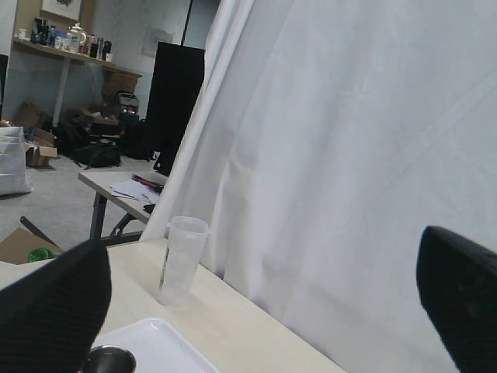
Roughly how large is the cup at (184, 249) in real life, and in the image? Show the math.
True size: about 18.6 cm
Opposite edges: (176, 305), (190, 218)
Size in the image = sqrt((190 - 176)^2 + (305 - 218)^2) = 88 px
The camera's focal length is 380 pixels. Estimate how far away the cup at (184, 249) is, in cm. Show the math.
Depth = focal length * true size / size in the image = 380 * 18.6 / 88 = 80.3 cm
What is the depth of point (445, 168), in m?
0.706
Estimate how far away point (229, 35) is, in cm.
93.9
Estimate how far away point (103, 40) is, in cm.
467.2
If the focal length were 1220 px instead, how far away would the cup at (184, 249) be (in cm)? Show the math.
Depth = focal length * true size / size in the image = 1220 * 18.6 / 88 = 257.9 cm
